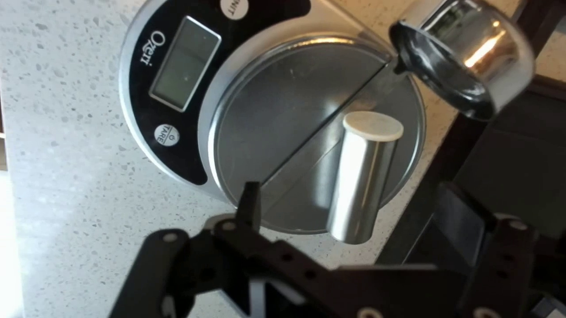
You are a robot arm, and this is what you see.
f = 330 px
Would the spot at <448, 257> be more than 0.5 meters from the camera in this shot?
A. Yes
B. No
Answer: B.
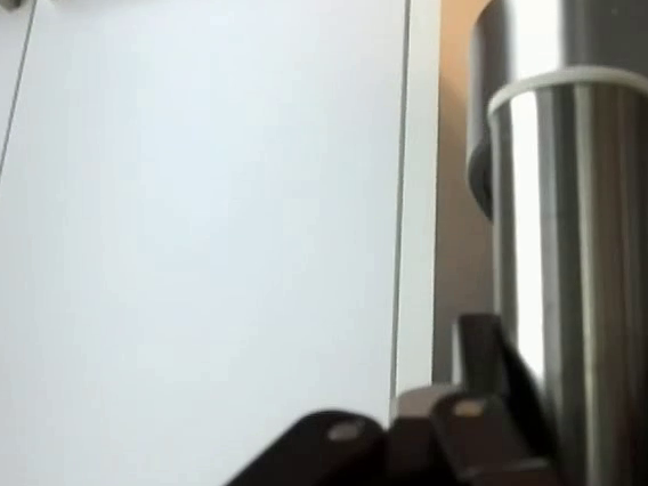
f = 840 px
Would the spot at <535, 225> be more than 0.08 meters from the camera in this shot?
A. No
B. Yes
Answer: B.
